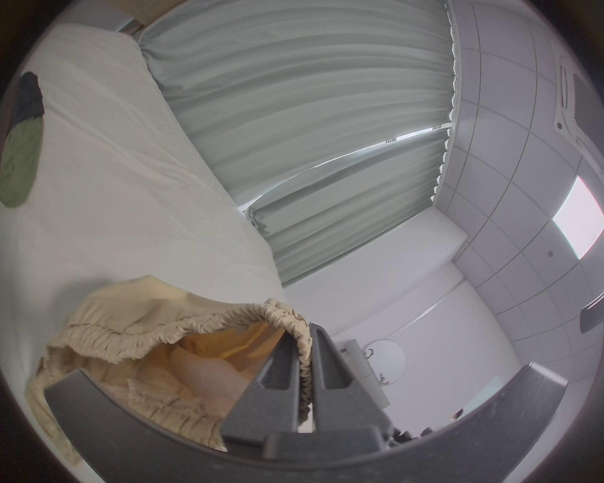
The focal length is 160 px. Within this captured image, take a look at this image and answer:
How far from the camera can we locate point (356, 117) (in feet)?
3.33

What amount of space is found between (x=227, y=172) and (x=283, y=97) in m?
0.62

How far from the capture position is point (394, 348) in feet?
6.18

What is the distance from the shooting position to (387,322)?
208.0 cm

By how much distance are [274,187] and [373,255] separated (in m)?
1.62

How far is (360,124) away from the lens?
3.490 ft

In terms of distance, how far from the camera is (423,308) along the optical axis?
80.55 inches

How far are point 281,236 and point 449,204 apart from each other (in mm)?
2573

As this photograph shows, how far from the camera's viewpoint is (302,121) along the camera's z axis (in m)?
0.94

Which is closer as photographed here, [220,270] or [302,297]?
[220,270]

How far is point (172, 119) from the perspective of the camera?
58.5cm

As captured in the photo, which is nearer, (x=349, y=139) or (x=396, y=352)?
(x=349, y=139)

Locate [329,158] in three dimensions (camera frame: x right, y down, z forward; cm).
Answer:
(22.0, -66.3, 120.1)

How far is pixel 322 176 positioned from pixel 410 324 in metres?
2.40

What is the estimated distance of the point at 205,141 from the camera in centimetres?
83.3

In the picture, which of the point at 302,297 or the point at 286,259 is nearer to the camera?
the point at 286,259

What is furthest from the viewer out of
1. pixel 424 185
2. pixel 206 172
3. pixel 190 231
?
pixel 424 185

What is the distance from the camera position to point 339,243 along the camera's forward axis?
201.1cm

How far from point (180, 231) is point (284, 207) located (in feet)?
3.30

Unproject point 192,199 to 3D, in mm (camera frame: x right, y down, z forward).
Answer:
(-441, -172, 572)

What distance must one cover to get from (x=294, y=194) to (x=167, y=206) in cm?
105.5

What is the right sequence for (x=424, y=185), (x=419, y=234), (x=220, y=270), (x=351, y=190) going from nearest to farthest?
(x=220, y=270), (x=351, y=190), (x=424, y=185), (x=419, y=234)

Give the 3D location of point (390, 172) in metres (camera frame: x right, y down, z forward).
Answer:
(0.903, -0.707, 1.466)
